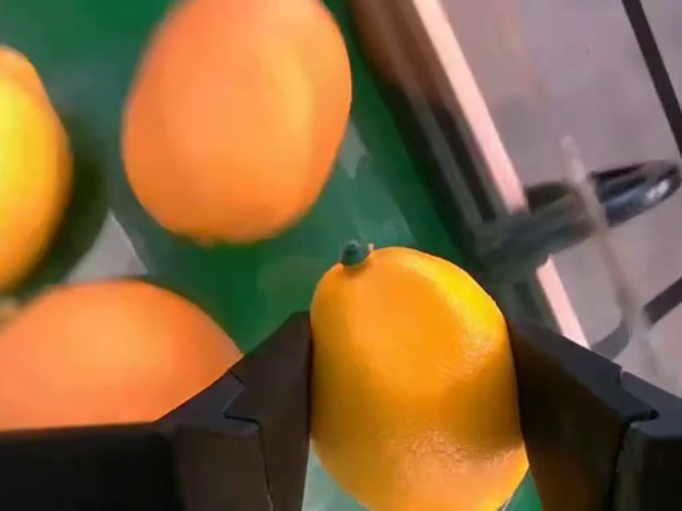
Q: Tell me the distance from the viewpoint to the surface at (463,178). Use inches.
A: 7
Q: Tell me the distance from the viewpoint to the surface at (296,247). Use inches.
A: 7
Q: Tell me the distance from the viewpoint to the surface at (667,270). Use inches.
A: 54
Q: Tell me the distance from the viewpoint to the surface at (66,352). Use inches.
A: 4
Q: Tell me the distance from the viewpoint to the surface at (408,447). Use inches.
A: 3
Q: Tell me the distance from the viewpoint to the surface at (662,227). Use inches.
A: 54
